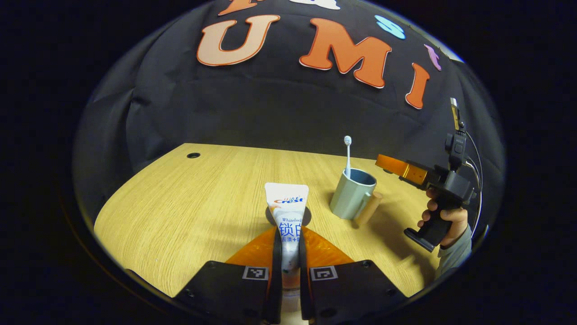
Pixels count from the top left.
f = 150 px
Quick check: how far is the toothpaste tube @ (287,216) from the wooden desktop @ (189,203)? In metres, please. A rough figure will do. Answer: 0.31 m
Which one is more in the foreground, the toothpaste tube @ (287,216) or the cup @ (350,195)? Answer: the toothpaste tube
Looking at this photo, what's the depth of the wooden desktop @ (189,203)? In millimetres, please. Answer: 300 mm
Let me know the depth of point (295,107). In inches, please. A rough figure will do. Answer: 24 in
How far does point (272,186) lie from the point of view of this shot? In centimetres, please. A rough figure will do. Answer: 15 cm
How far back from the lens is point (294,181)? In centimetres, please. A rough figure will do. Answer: 47 cm
